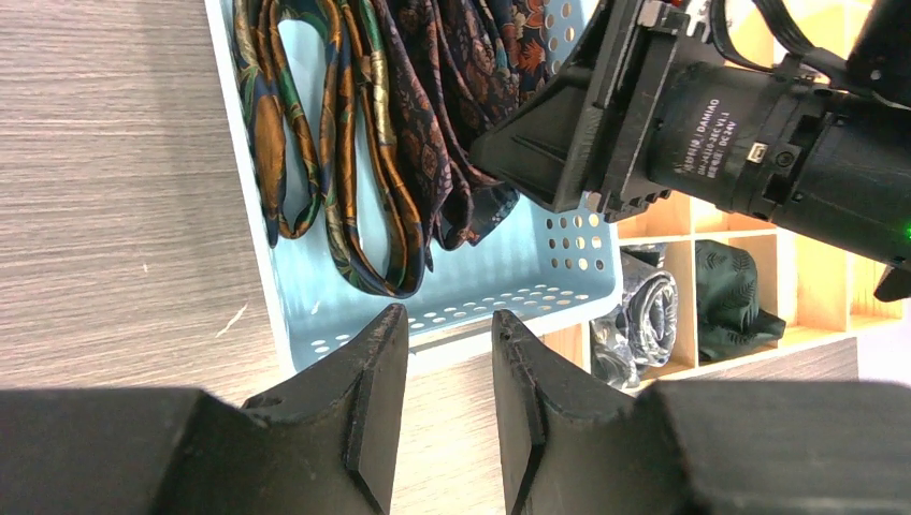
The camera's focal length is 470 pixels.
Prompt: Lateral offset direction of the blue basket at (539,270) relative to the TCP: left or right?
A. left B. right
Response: B

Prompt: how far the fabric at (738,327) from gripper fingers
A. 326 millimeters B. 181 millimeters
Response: A

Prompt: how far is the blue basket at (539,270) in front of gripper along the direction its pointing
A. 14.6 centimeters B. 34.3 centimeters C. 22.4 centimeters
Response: A

